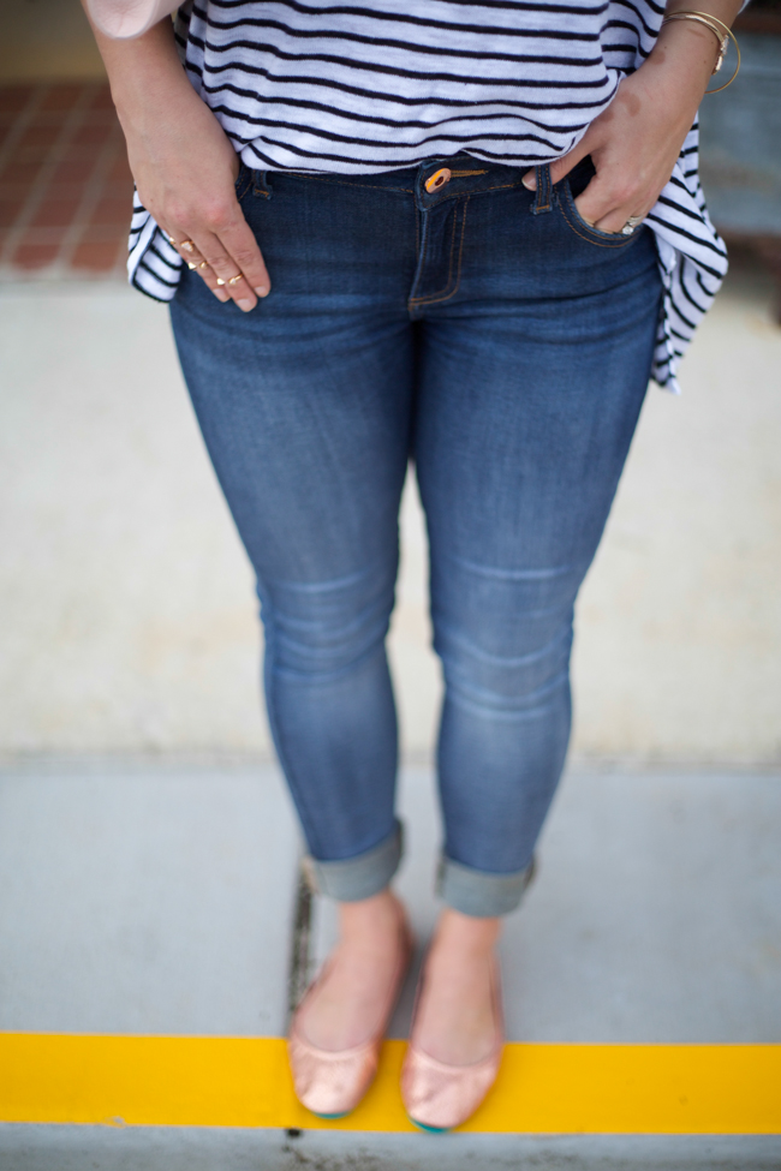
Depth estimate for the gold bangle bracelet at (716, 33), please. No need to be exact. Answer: That's 75 cm.
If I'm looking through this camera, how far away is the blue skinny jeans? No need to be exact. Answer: I'd estimate 85 cm.
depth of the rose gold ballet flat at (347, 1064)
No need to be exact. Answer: Looks like 107 cm.
